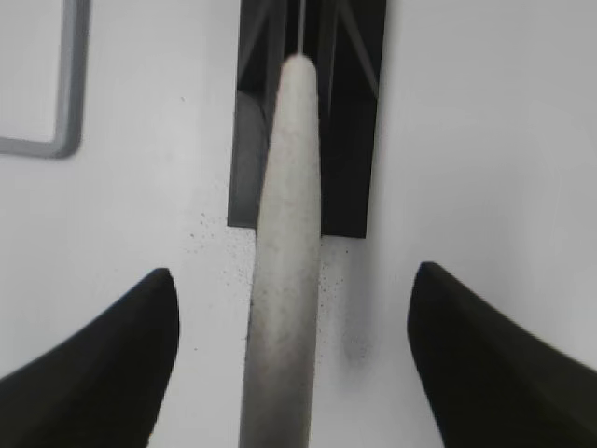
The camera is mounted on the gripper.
farther from camera: the spot at column 401, row 122 than the spot at column 469, row 385? True or false?
Answer:
True
What is the depth value of the spot at column 326, row 59 (millimetres)? Roughly is fine.
Answer:
About 135 millimetres
Which of the spot at column 286, row 249 or the spot at column 120, row 158 is the shorter distance from the camera?
Answer:
The spot at column 286, row 249
is the spot at column 288, row 147 more distant from the lens than the spot at column 366, row 43
True or false?
Answer:
False
Next, the distance between the spot at column 286, row 249 and the spot at column 288, row 147. In millimetres, please. Roughly is fine.
Answer:
About 27 millimetres
